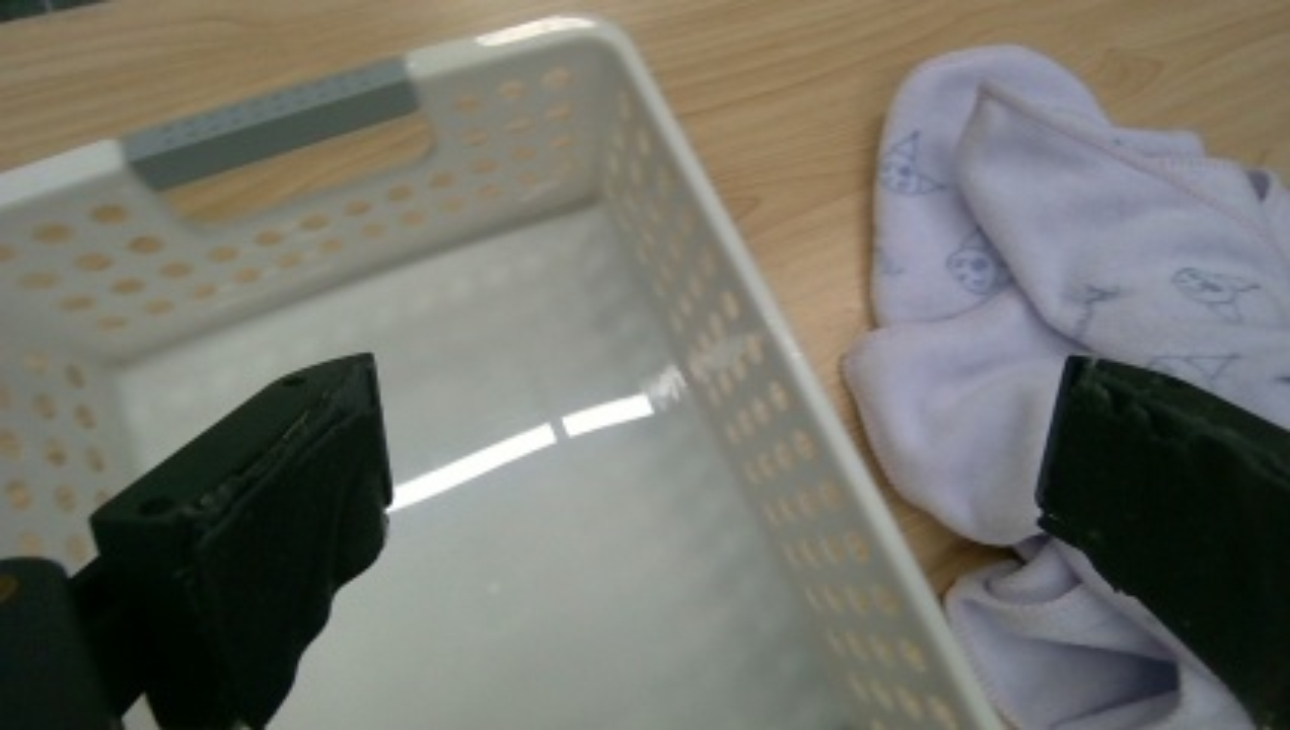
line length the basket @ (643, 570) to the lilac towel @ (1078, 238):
20.2cm
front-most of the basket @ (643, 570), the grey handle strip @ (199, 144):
the grey handle strip
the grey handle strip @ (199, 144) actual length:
7.5cm
